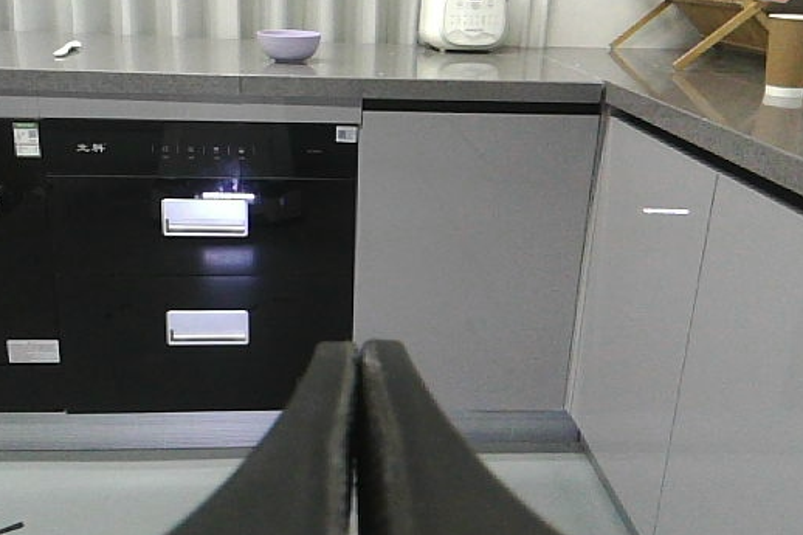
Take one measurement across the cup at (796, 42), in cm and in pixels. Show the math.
Physical size ≈ 13.5 cm
Edges: (795, 96), (798, 14)
Apparent size = √((798 − 795)² + (96 − 14)²) = 82 px
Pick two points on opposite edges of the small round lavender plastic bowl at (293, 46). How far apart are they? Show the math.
Physical size ≈ 11.0 cm
Edges: (262, 46), (317, 46)
Apparent size = 317 − 262 = 55 px
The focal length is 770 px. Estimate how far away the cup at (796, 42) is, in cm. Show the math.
Distance = focal length × physical size / apparent size = 770 × 13.5 / 82 = 126.8 cm
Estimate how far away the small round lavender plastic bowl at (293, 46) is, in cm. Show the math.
Distance = focal length × physical size / apparent size = 770 × 11.0 / 55 = 154.0 cm
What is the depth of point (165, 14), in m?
2.024
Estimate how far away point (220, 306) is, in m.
1.580
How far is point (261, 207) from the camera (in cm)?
151.7
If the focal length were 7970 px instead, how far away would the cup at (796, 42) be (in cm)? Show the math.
Distance = focal length × physical size / apparent size = 7970 × 13.5 / 82 = 1312.1 cm
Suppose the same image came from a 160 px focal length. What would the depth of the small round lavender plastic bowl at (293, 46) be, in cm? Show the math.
Distance = focal length × physical size / apparent size = 160 × 11.0 / 55 = 32.0 cm
